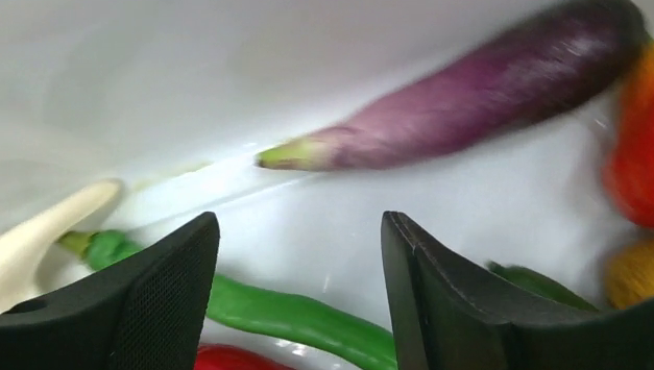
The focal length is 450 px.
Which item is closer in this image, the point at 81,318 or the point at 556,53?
the point at 81,318

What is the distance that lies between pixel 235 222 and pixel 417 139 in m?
0.102

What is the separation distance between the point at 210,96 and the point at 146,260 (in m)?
0.100

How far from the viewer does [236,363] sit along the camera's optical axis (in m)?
0.203

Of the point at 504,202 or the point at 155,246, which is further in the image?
the point at 504,202

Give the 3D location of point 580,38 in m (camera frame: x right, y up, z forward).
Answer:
(0.101, 0.059, 0.178)

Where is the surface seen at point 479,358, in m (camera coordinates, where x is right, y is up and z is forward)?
(0.022, -0.025, 0.067)

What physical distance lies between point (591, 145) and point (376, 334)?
0.432 ft

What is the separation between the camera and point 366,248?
0.725ft

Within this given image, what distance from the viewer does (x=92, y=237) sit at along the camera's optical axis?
8.80 inches

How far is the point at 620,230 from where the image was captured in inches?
8.04

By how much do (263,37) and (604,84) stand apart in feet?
0.458

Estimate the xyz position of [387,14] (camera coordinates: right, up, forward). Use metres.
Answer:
(0.022, 0.062, 0.161)

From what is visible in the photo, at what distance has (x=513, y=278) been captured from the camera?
0.181 meters

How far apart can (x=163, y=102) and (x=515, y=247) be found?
168 millimetres

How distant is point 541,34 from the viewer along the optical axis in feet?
0.600

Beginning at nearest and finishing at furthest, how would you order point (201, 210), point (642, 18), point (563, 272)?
point (642, 18) → point (563, 272) → point (201, 210)

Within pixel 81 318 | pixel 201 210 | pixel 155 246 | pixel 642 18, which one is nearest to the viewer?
pixel 81 318

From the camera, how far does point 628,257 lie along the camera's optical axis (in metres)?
0.185

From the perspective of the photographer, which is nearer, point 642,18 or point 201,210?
point 642,18

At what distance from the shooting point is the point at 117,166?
22.7cm

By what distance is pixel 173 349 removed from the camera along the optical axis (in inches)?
4.14
